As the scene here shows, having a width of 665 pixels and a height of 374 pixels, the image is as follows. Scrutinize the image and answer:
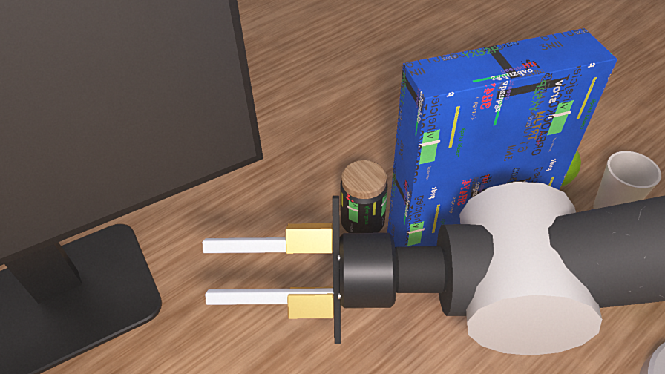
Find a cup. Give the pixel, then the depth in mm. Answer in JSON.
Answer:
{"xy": [630, 174], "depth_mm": 757}

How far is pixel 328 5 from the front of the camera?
115.9cm

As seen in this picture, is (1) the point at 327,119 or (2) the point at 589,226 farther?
(1) the point at 327,119

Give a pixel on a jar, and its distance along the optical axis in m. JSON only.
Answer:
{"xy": [363, 197], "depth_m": 0.694}

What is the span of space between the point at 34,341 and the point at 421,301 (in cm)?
47.4

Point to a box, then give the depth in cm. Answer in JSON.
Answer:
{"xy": [490, 125], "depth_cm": 54.7}

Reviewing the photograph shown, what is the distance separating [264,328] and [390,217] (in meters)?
0.21

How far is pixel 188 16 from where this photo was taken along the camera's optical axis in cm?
52.5

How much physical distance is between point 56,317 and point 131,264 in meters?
0.11

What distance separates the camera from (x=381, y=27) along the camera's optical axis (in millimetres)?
1100

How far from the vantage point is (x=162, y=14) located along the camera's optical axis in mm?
510

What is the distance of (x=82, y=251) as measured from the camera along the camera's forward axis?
0.74 meters

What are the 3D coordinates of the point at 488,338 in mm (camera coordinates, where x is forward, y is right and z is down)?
(468, 134, 129)

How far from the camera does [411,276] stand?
1.527ft

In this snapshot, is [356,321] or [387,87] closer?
[356,321]

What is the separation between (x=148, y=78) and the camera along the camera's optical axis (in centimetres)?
54.7

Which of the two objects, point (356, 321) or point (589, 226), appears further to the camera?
point (356, 321)

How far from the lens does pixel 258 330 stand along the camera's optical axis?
26.46 inches

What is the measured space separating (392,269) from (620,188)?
421mm

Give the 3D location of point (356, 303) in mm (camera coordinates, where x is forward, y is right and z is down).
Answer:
(466, 21, 100)
